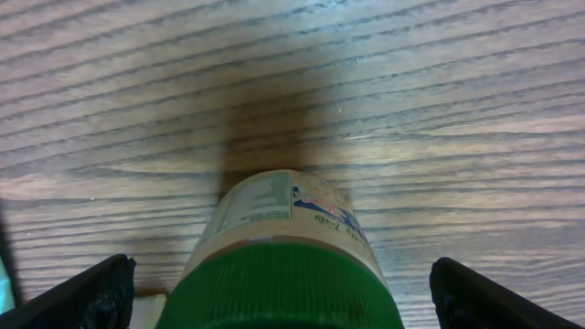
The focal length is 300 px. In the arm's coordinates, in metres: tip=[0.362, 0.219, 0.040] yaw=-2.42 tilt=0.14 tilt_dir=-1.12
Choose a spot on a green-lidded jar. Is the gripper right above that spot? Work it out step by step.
Green-lidded jar: pixel (283, 272)
Going straight down, the gripper lands at: (286, 208)
Gap right in the picture ≈ -0.002 m
Gap up in the picture ≈ 0.020 m, after correcting for the viewing angle (in raw pixels, the point is below the landing spot)
Picture right, in the arm's axes = (cos(yaw), sin(yaw)) = (cos(-2.42), sin(-2.42)) = (-0.751, -0.661)
Picture up, in the arm's axes = (-sin(yaw), cos(yaw)) = (0.661, -0.751)
Move = gap right * picture right + gap up * picture up = -0.002 * (-0.751, -0.661) + 0.020 * (0.661, -0.751) = (0.015, -0.014) m
Target = tip + move = (0.362, 0.219) + (0.015, -0.014) = (0.377, 0.205) m
Length of the move = sqrt(0.015^2 + (-0.014)^2) = 0.021 m
Lined up (within 0.02 m)? 0.021 >= 0.02, so no
